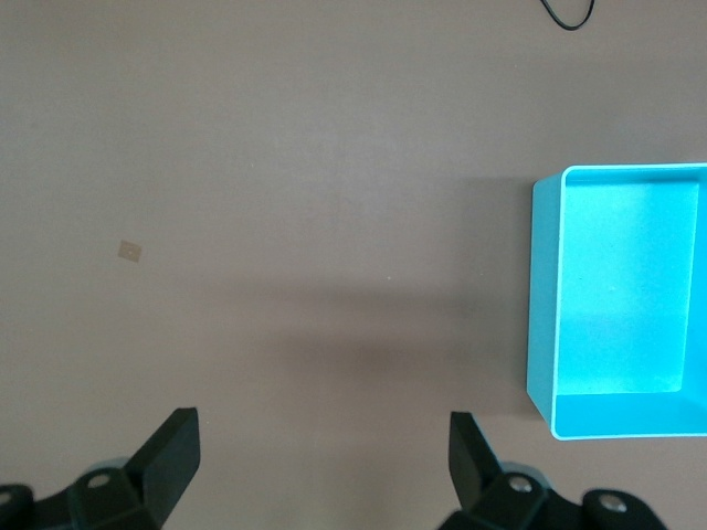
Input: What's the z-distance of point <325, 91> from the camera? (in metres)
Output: ~0.554 m.
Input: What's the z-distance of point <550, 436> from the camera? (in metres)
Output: ~0.613 m.
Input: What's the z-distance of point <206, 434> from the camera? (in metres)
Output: ~0.614 m.
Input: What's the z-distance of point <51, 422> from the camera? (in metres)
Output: ~0.613 m.
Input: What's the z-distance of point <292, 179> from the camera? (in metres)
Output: ~0.568 m.
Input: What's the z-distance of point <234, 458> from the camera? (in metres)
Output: ~0.619 m.
